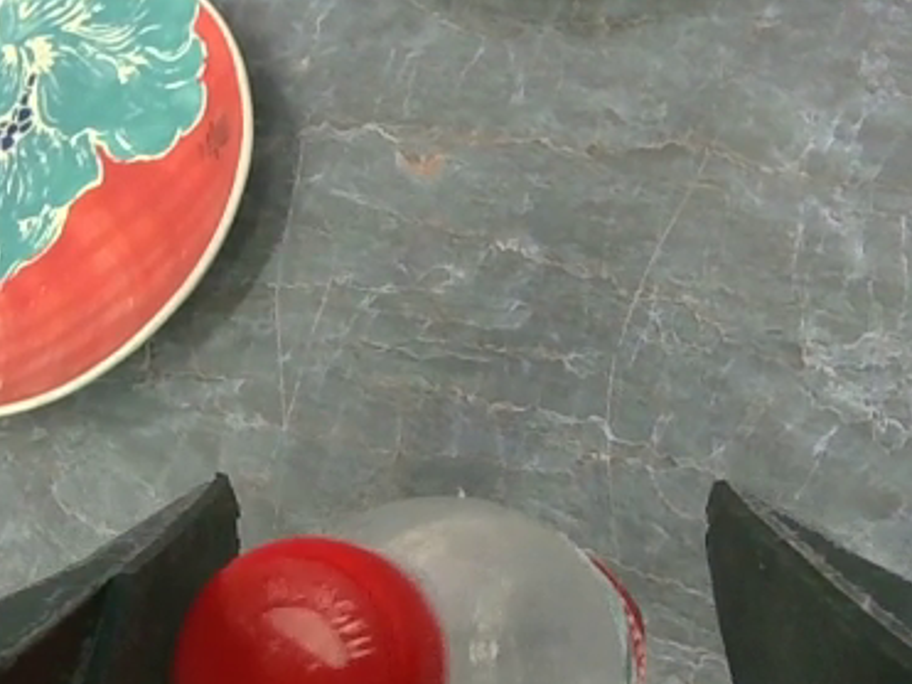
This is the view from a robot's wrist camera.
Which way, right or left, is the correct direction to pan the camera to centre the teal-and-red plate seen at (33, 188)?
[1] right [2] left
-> 2
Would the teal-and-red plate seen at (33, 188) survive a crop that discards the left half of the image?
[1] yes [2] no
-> 2
